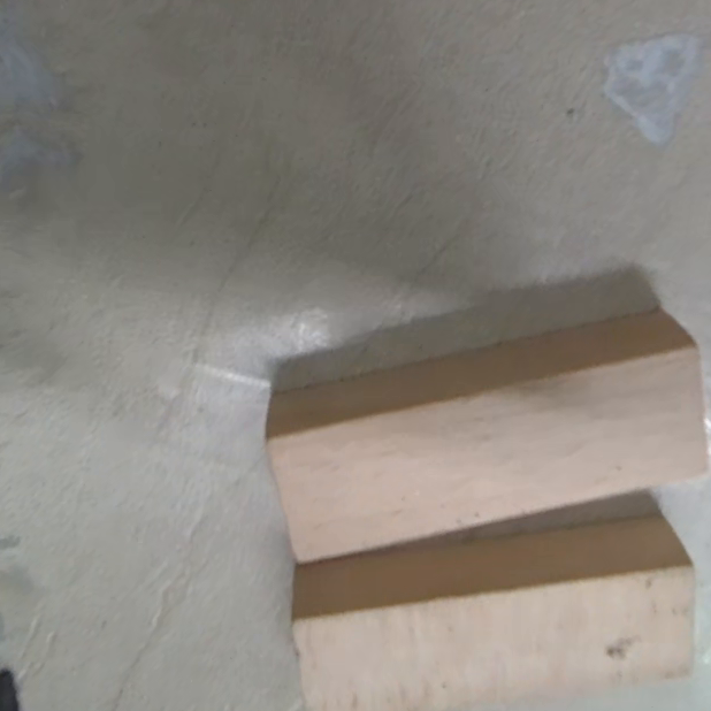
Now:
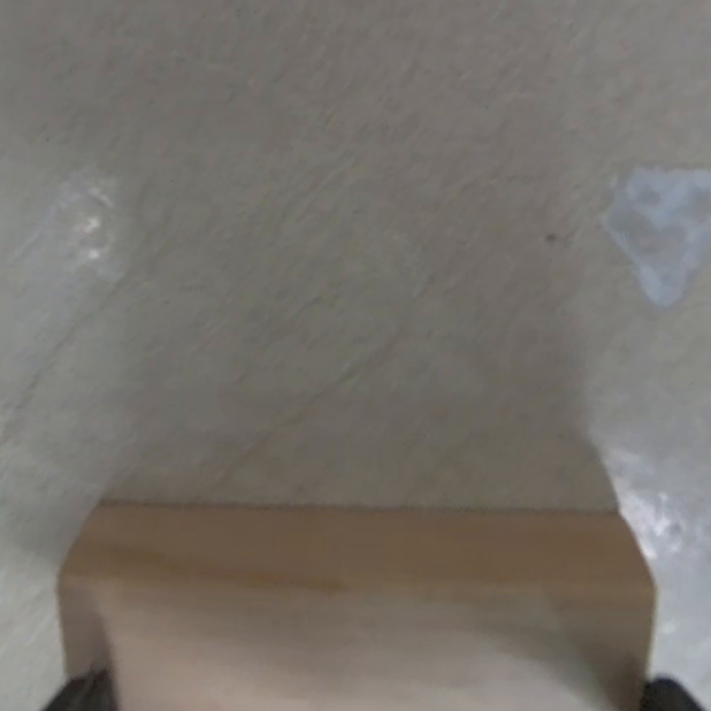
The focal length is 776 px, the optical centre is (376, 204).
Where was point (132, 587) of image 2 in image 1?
[323, 433]
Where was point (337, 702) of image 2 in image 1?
[483, 490]
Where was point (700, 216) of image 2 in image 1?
[673, 71]
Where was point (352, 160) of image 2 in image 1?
[415, 89]
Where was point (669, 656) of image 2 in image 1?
out of view
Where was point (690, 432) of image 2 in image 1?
[700, 235]
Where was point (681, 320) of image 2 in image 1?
[676, 152]
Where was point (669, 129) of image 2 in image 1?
[639, 12]
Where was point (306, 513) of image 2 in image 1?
[429, 365]
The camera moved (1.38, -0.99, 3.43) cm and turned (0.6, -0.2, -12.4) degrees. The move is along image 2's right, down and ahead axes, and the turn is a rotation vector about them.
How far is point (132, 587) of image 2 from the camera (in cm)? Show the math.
In image 1: (323, 433)
Lens distortion: small, but non-square pixels can throw off triangulation
Estimated depth ≈ 9.7 cm
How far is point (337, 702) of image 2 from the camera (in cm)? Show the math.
In image 1: (483, 490)
Lens distortion: small, but non-square pixels can throw off triangulation
Estimated depth ≈ 10.3 cm
